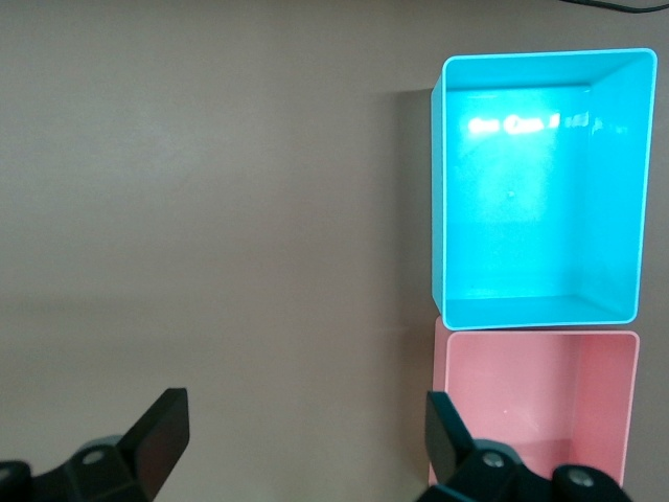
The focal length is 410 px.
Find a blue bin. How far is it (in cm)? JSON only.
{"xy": [541, 135], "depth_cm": 55.5}
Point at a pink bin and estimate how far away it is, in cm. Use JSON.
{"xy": [545, 392], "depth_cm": 61.0}
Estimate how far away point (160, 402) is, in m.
0.14
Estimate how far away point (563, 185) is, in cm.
56.5
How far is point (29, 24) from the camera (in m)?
0.54
